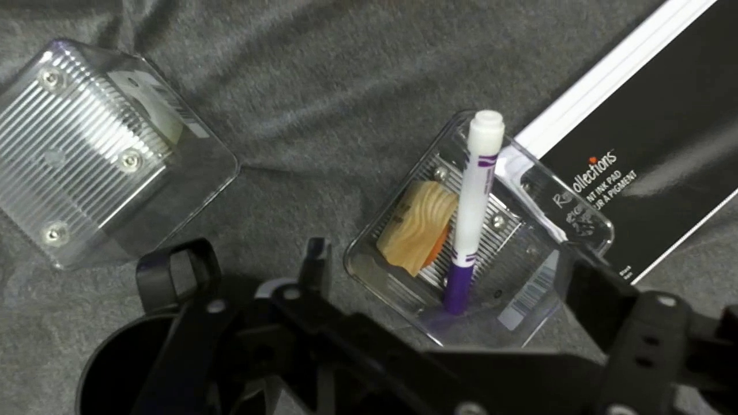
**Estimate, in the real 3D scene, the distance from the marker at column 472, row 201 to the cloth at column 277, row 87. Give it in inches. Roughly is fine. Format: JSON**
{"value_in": 6}

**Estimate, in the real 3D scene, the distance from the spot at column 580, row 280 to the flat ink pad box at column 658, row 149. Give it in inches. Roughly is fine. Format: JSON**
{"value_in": 7}

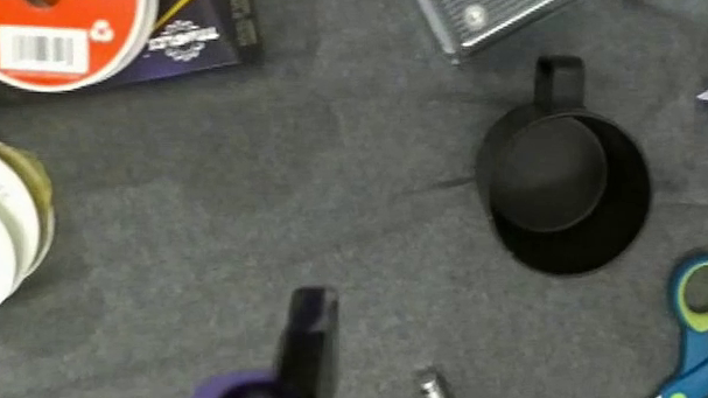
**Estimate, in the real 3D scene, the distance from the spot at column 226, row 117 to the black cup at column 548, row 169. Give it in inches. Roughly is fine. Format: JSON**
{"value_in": 8}

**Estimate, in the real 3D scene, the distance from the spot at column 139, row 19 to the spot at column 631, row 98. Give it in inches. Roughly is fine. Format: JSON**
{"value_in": 11}

